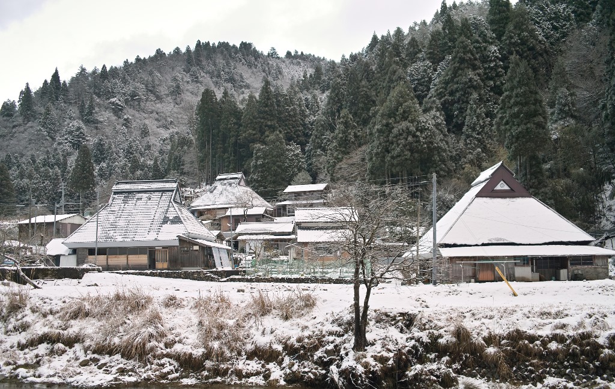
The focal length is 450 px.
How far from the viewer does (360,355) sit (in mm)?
12531

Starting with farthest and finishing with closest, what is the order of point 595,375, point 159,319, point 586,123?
1. point 586,123
2. point 159,319
3. point 595,375

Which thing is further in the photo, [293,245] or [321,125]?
[321,125]

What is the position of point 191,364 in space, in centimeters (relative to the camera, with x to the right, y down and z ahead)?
(-350, 514, 1372)

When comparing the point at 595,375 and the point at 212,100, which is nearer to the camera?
the point at 595,375

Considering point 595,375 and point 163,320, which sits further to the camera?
point 163,320

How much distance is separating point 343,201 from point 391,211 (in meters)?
10.1

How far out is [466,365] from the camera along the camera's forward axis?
12555mm

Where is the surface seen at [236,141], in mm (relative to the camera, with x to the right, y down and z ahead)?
(-9783, -7368, 62781)

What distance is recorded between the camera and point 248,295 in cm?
1664

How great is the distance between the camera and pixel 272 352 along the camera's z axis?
1373 cm

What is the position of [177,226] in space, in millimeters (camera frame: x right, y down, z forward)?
(-8501, 2061, 29609)

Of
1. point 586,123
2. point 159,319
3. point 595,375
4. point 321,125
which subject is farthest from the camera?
point 321,125

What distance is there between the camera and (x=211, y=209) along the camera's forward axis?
52.2 m

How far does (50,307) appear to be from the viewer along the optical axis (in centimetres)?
1591

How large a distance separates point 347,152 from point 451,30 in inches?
778

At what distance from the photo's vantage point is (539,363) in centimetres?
1233

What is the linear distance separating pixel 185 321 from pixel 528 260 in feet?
56.6

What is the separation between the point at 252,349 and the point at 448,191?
2679 cm

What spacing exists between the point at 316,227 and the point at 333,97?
83.3ft

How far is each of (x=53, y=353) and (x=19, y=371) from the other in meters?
1.02

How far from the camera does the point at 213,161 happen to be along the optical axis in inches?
2608

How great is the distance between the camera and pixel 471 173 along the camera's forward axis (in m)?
37.5
